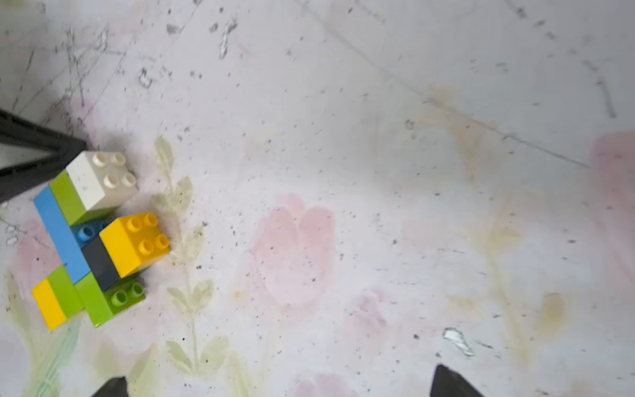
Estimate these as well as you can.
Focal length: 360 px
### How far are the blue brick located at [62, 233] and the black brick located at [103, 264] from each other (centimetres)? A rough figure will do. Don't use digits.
Four centimetres

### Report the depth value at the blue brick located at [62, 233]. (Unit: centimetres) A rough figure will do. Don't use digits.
Twenty-three centimetres

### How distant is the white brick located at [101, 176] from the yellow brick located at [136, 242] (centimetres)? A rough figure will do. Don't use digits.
Five centimetres

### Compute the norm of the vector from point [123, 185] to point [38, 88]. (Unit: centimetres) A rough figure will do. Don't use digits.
Eleven centimetres

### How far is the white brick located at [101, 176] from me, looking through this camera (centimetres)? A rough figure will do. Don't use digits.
Twenty-two centimetres

